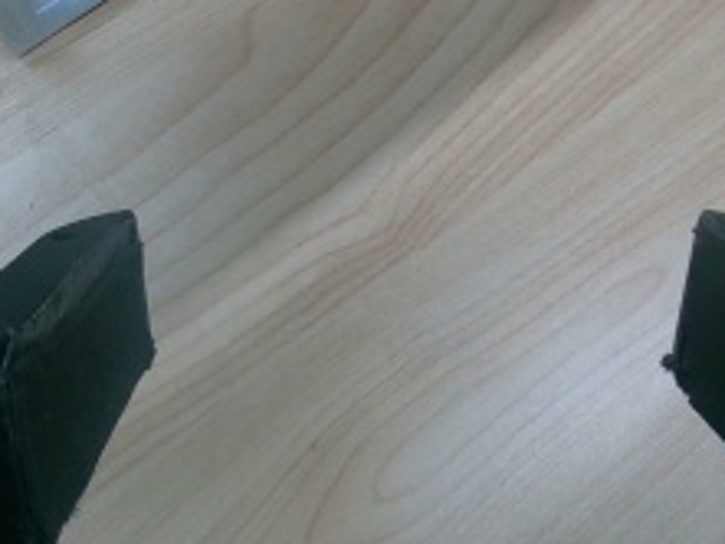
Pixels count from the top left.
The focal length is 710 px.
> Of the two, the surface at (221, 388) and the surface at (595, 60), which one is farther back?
The surface at (595, 60), it's more distant.
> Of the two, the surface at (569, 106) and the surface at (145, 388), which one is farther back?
The surface at (569, 106), it's more distant.
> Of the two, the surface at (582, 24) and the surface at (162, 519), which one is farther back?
The surface at (582, 24), it's more distant.
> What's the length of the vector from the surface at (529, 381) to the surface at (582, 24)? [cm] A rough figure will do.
Close to 11 cm.
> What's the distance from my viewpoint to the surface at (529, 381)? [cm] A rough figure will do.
Approximately 19 cm.
